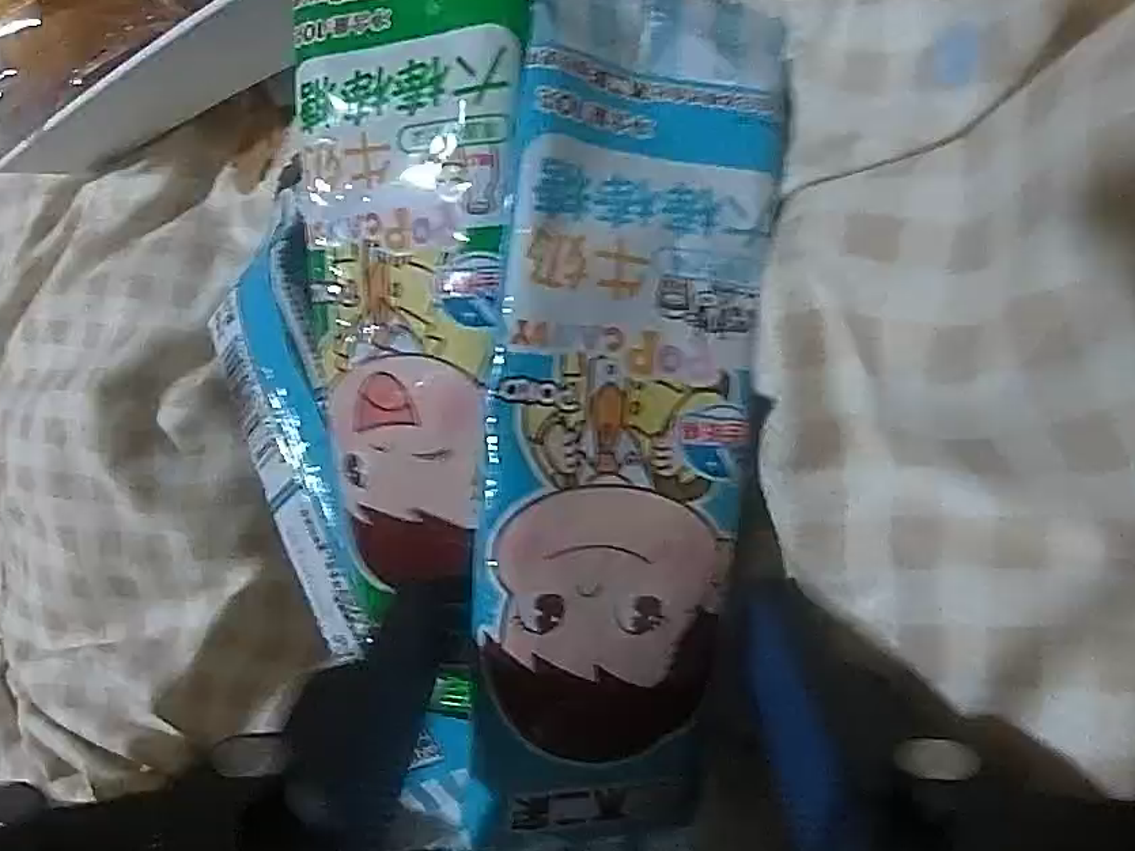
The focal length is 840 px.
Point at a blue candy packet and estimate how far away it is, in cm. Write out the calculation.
Location: (650, 93)
Edge pixels: (487, 434), (751, 460)
Size in the image = √((751 - 487)² + (460 - 434)²) = 265 px
Physical size ≈ 3.5 cm
Depth = focal length × physical size / size in the image = 840 × 3.5 / 265 = 11.1 cm
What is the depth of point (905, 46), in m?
0.107
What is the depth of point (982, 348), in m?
0.085
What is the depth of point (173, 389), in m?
0.195
